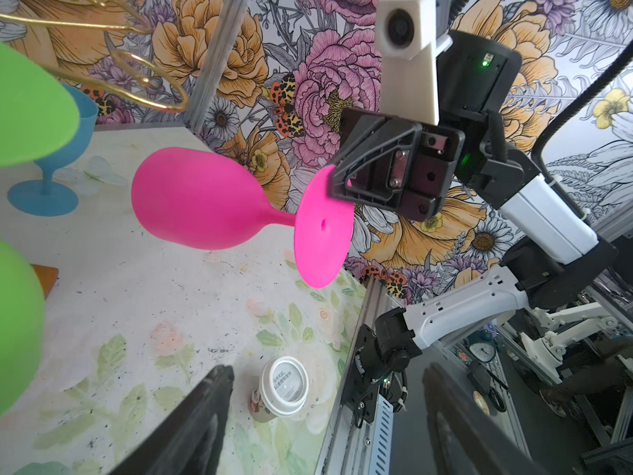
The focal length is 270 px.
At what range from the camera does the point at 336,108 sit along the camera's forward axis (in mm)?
708

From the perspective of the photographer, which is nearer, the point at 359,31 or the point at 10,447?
the point at 10,447

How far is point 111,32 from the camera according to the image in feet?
1.728

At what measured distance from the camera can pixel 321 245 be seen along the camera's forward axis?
17.4 cm

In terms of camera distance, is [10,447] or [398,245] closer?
[10,447]

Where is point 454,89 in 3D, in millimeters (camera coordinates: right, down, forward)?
(127, -127, 235)

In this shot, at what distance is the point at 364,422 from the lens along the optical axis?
1.619 ft

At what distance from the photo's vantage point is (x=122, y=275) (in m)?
0.425

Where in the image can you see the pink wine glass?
(196, 196)

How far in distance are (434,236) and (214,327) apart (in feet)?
1.947

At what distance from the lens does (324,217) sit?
174 millimetres

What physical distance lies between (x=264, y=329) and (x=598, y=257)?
1.750 feet

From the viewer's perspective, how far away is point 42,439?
282 millimetres

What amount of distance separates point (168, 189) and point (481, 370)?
96.6 centimetres

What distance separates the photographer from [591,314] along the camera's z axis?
1.028m

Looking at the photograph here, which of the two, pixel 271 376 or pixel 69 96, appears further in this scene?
pixel 271 376

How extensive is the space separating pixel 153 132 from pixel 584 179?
104.3 centimetres

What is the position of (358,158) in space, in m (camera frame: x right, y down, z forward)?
(0.028, -0.049, 0.173)
